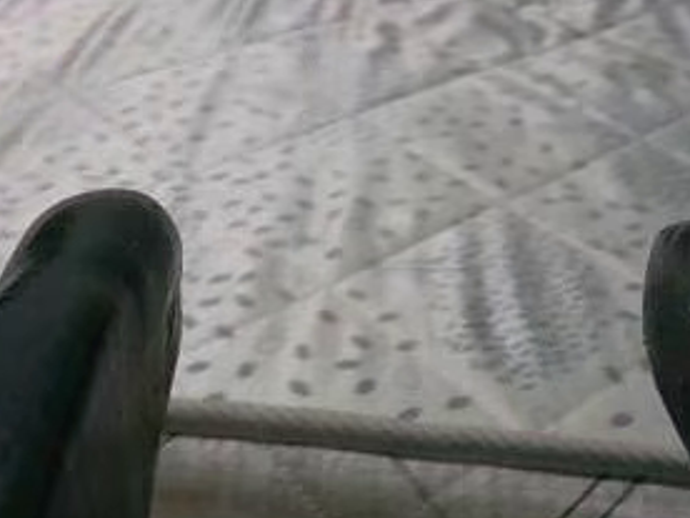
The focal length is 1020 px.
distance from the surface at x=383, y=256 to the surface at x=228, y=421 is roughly 107mm
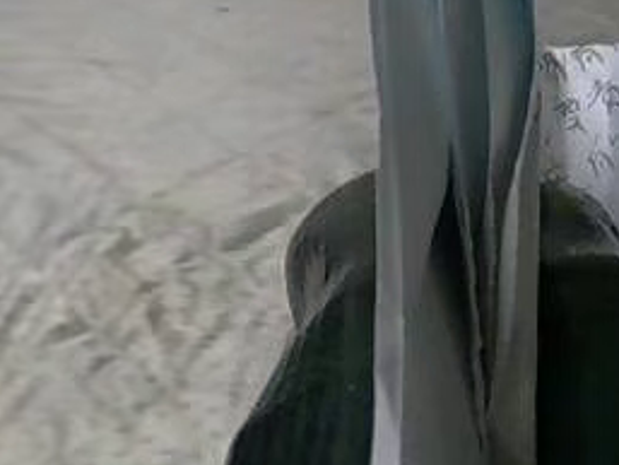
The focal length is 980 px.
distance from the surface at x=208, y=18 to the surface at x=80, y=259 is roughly 389mm
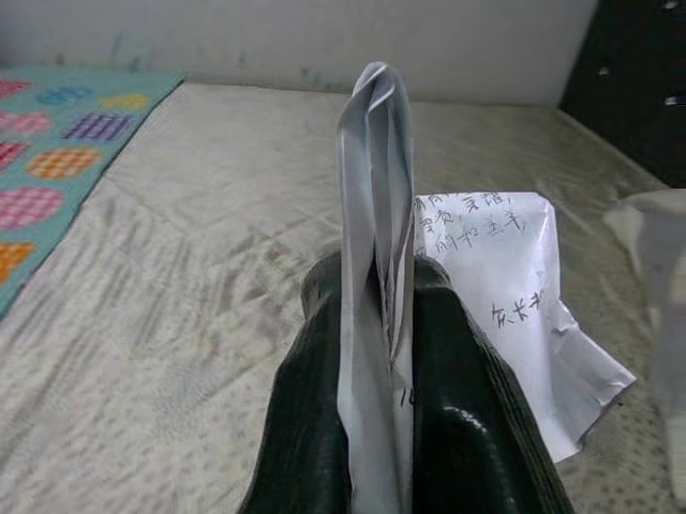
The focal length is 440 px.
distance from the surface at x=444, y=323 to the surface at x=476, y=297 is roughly 64mm
